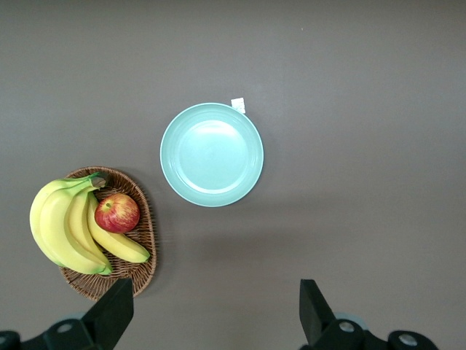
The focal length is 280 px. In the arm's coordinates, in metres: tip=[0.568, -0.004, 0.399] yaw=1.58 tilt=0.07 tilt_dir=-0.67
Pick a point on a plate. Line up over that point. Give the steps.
Plate: at (212, 154)
Spot straight below the gripper: (238, 181)
Gap right in the picture ≈ -0.053 m
Gap up in the picture ≈ 0.053 m
Picture right, in the arm's axes = (cos(yaw), sin(yaw)) = (cos(1.58), sin(1.58)) = (-0.009, 1.000)
Picture up, in the arm's axes = (-sin(yaw), cos(yaw)) = (-1.000, -0.009)
Move = gap right × picture right + gap up × picture up = -0.053 × (-0.009, 1.000) + 0.053 × (-1.000, -0.009) = (-0.053, -0.053) m
Target = tip + move = (0.568, -0.004) + (-0.053, -0.053) = (0.515, -0.057) m
Length of the move = √((-0.053)² + (-0.053)²) = 0.075 m
Lined up before the move (within 0.02 m)? 0.075 ≥ 0.02, so no
